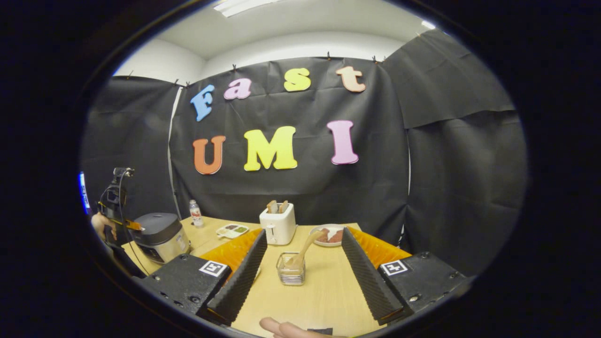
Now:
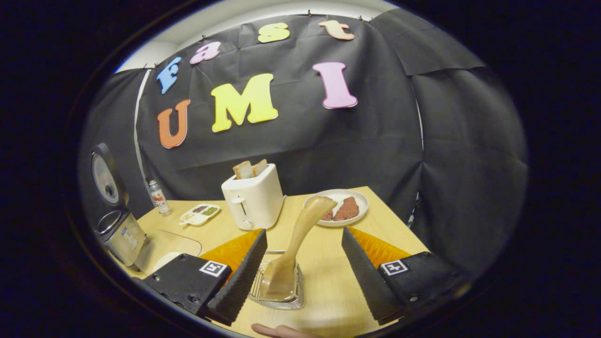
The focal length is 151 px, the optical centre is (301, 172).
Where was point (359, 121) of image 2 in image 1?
[358, 174]
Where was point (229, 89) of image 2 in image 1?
[260, 135]
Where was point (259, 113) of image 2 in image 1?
[283, 162]
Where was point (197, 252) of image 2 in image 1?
hidden
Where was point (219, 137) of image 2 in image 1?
[249, 175]
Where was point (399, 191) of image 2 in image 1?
[385, 227]
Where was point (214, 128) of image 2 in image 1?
[245, 167]
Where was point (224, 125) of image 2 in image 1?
[254, 166]
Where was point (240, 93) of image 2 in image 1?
[269, 141]
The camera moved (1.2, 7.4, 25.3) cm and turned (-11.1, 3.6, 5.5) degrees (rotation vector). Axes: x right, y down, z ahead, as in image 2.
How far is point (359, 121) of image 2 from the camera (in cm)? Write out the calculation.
Same point in image 1: (358, 174)
Lens distortion: too large to triangulate
Depth ≈ 62.1 cm
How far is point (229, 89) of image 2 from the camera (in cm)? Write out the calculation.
Same point in image 1: (260, 135)
Lens distortion: too large to triangulate
Depth ≈ 61.2 cm
